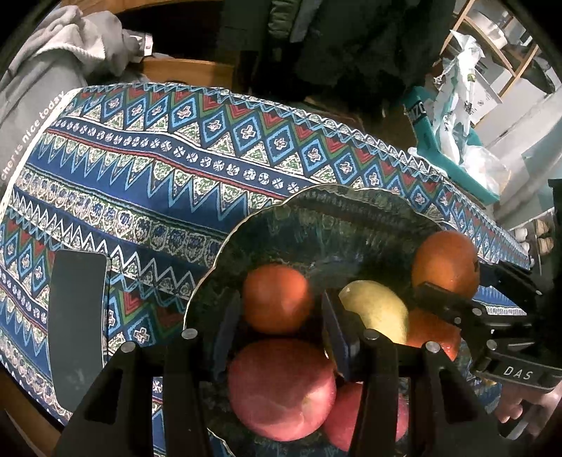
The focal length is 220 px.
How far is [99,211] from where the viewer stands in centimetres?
14.5

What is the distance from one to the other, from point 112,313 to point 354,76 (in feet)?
1.93

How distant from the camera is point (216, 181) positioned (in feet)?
0.60

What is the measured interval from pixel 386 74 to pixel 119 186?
52.6cm

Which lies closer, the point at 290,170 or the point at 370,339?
the point at 370,339

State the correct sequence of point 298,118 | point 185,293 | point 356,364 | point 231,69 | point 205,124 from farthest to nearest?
1. point 231,69
2. point 298,118
3. point 205,124
4. point 185,293
5. point 356,364

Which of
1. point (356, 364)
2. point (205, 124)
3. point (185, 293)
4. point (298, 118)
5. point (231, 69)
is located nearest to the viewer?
point (356, 364)

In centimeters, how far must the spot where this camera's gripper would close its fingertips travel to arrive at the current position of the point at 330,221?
9.0

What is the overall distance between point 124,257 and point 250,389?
0.474 feet

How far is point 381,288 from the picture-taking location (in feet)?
0.41

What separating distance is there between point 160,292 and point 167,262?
0.03 m

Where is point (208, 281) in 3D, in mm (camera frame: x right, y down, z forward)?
(-44, 27, 125)

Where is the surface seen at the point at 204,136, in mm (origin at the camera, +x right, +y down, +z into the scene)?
(-72, -97, 183)

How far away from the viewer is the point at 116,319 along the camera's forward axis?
0.13 meters

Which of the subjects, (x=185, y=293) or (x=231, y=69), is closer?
(x=185, y=293)

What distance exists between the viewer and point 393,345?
0.06 metres

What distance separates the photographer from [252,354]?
10.1 cm

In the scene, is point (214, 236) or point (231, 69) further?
point (231, 69)

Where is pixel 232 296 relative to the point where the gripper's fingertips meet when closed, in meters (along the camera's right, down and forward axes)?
(-0.021, -0.008, -0.037)

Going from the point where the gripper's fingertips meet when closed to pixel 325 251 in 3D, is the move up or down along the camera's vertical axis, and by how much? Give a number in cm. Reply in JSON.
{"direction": "up", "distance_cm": 2.2}

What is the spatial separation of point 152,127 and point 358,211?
0.722 feet

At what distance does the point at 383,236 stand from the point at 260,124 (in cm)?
16.4

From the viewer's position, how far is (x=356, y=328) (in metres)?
0.08

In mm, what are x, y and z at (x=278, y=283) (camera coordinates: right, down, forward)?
(-1, 21, 96)

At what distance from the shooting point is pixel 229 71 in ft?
1.46

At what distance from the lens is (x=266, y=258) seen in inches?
6.99

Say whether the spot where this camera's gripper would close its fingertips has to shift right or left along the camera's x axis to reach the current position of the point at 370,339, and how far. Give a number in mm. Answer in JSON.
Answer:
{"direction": "right", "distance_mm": 34}
